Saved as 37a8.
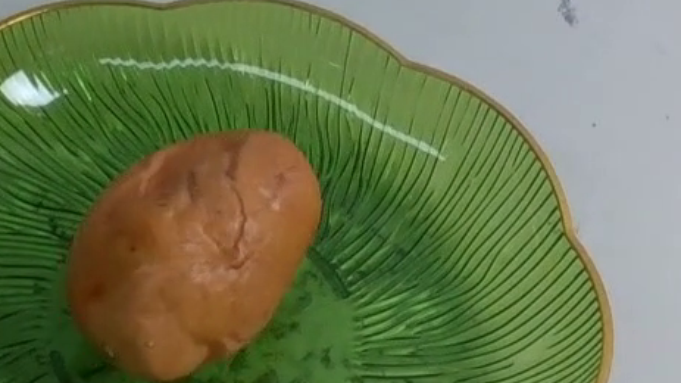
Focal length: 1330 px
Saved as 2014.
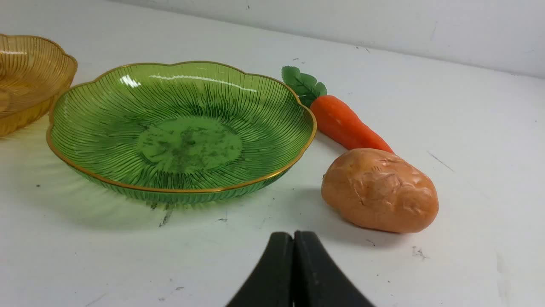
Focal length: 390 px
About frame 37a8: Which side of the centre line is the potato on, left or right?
left
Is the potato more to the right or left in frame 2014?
right
